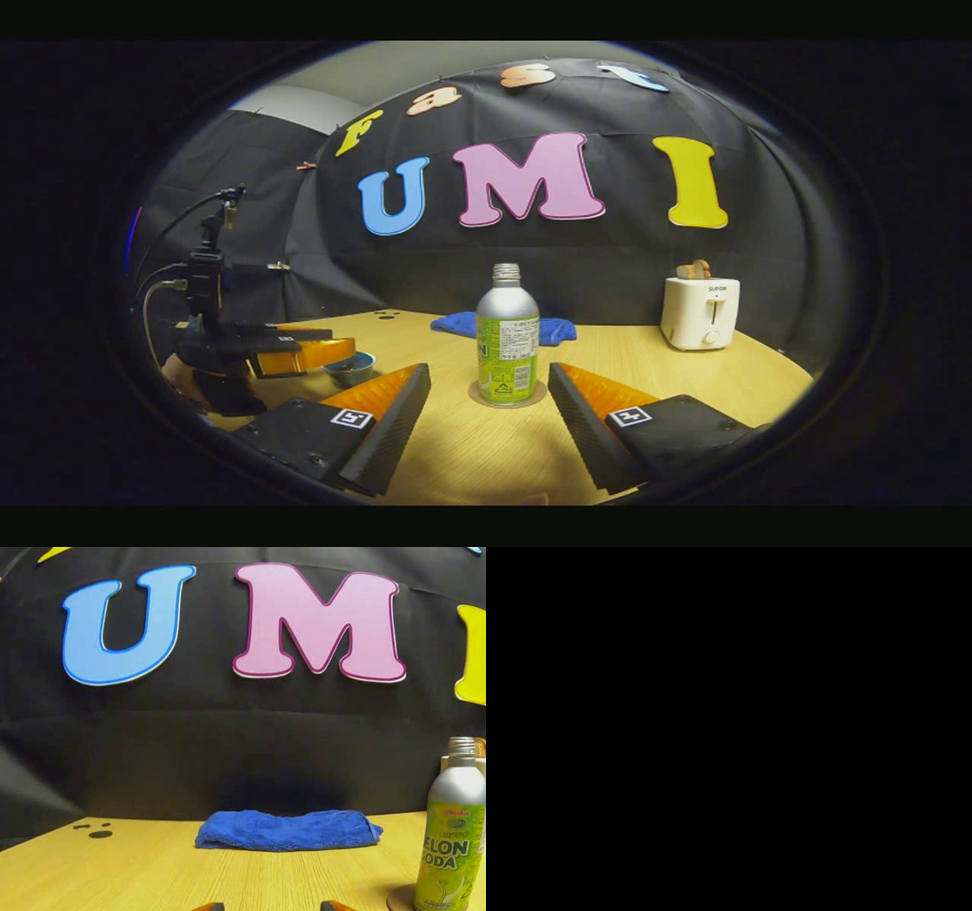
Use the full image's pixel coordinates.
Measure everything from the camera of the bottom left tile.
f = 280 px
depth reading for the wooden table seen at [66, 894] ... 230 mm
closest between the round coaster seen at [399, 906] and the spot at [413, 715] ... The round coaster seen at [399, 906]
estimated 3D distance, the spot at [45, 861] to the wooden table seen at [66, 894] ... 153 mm
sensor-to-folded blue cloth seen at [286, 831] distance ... 441 mm
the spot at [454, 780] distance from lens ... 170 mm
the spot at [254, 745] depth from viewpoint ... 546 mm
